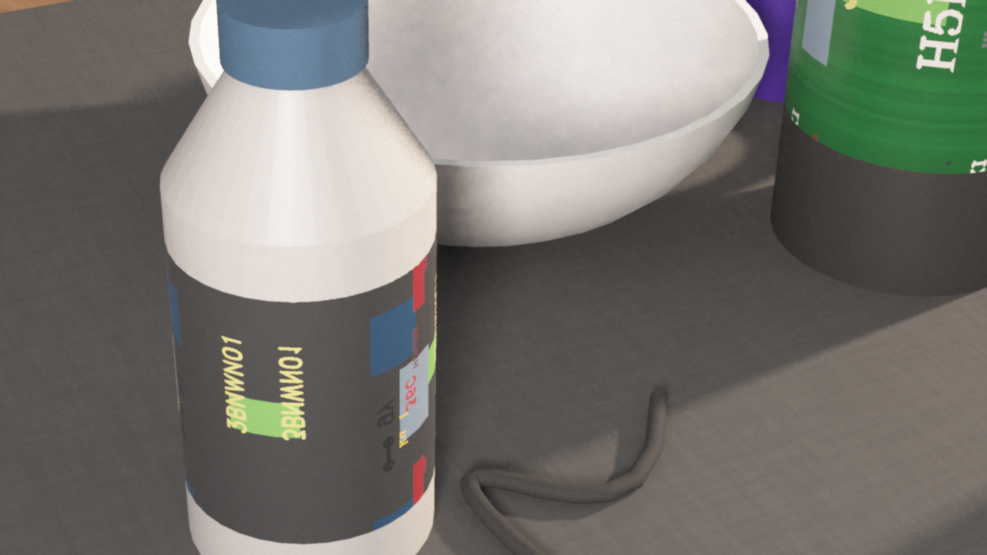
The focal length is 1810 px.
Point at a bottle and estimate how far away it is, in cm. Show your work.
Location: (302, 294)
Opposite edges: (167, 277), (436, 277)
Apparent span = 436 - 167 = 269 px
Real span ≈ 5.6 cm
Distance = focal length · real span / apparent span = 1810 · 5.6 / 269 = 37.7 cm
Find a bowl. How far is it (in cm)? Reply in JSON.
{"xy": [553, 102], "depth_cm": 59.8}
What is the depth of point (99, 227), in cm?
53.7
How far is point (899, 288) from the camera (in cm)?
51.4
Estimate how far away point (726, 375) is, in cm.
48.0
